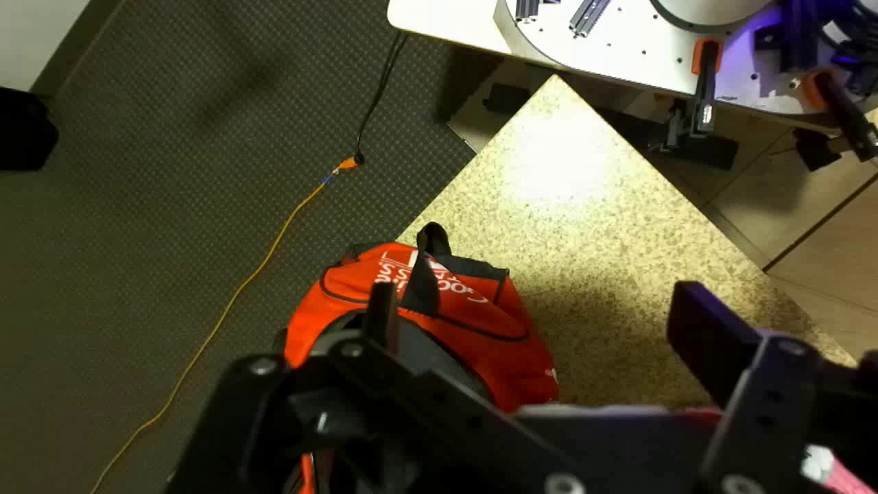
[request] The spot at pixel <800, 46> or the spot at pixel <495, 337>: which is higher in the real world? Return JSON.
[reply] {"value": "spot at pixel <495, 337>"}
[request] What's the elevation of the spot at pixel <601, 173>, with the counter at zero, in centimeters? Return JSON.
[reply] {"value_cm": 0.0}
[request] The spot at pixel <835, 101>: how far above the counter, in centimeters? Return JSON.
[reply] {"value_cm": 6.5}
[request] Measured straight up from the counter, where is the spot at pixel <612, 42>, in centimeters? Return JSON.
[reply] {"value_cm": 3.2}
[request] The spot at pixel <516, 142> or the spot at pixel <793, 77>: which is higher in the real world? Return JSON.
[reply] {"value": "spot at pixel <793, 77>"}
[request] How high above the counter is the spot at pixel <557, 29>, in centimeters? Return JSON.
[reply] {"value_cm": 3.2}
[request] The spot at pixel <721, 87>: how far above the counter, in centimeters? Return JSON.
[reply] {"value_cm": 4.1}
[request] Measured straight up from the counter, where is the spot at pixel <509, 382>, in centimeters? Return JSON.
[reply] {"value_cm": 15.2}
